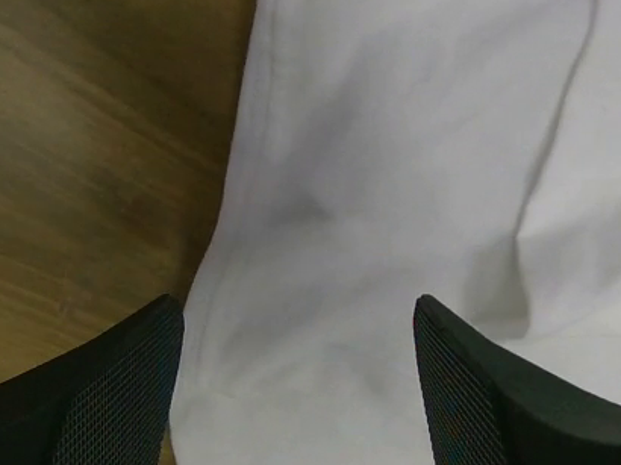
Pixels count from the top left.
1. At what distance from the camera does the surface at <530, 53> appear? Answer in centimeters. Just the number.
16.5
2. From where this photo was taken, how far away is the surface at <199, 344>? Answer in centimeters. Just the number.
18.6
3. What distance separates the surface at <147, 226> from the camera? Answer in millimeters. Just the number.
166
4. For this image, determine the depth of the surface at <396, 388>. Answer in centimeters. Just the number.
20.7
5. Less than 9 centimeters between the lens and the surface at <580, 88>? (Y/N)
N
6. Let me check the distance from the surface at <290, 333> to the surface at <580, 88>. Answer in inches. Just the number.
4.5
